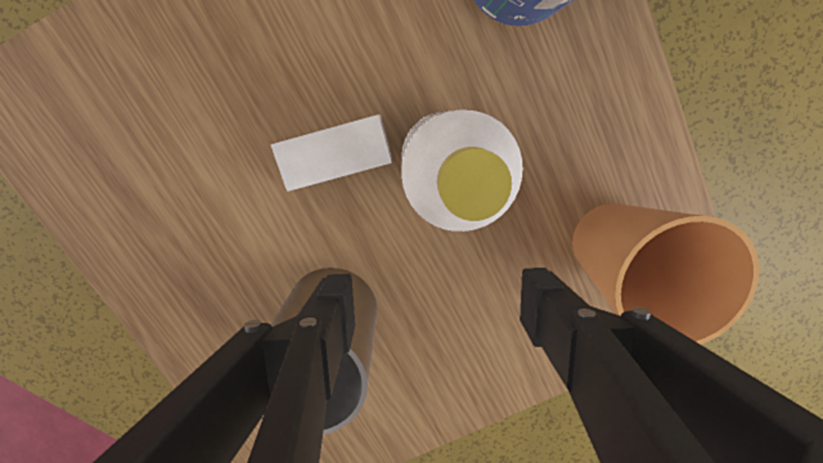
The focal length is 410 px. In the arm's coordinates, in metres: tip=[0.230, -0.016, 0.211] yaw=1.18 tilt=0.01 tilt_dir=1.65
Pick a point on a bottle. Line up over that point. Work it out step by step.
Bottle: pixel (464, 172)
Where the gripper would land: (419, 208)
Error right in the image ≈ 0.014 m
Error up in the image ≈ 0.042 m
Image right, in the arm's axes = (cos(yaw), sin(yaw)) = (cos(1.18), sin(1.18)) = (0.381, 0.925)
Image up, in the arm's axes = (-sin(yaw), cos(yaw)) = (-0.925, 0.381)
Move = error right * image right + error up * image up = 0.014 * (0.381, 0.925) + 0.042 * (-0.925, 0.381) = (-0.034, 0.029) m
Goal = tip + move = (0.230, -0.016) + (-0.034, 0.029) = (0.196, 0.013) m
Length of the move = sqrt((-0.034)^2 + 0.029^2) = 0.045 m
Lined up before the move (within 0.02 m)? 0.045 >= 0.02, so no
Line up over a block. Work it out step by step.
Block: pixel (332, 152)
Where the gripper would land: (419, 208)
Error right in the image ≈ -0.056 m
Error up in the image ≈ 0.045 m
Image right, in the arm's axes = (cos(yaw), sin(yaw)) = (cos(1.18), sin(1.18)) = (0.381, 0.925)
Image up, in the arm's axes = (-sin(yaw), cos(yaw)) = (-0.925, 0.381)
Move = error right * image right + error up * image up = -0.056 * (0.381, 0.925) + 0.045 * (-0.925, 0.381) = (-0.063, -0.035) m
Goal = tip + move = (0.230, -0.016) + (-0.063, -0.035) = (0.167, -0.051) m
Length of the move = sqrt((-0.063)^2 + (-0.035)^2) = 0.072 m
Lined up before the move (within 0.02 m)? 0.072 >= 0.02, so no
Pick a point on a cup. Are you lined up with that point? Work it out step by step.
Cup: pixel (670, 268)
Where the gripper would land: (419, 208)
Error right in the image ≈ 0.169 m
Error up in the image ≈ -0.041 m
Image right, in the arm's axes = (cos(yaw), sin(yaw)) = (cos(1.18), sin(1.18)) = (0.381, 0.925)
Image up, in the arm's axes = (-sin(yaw), cos(yaw)) = (-0.925, 0.381)
Move = error right * image right + error up * image up = 0.169 * (0.381, 0.925) + (-0.041) * (-0.925, 0.381) = (0.102, 0.141) m
Goal = tip + move = (0.230, -0.016) + (0.102, 0.141) = (0.332, 0.125) m
Length of the move = sqrt(0.102^2 + 0.141^2) = 0.174 m
Lined up (within 0.02 m)? 0.174 >= 0.02, so no
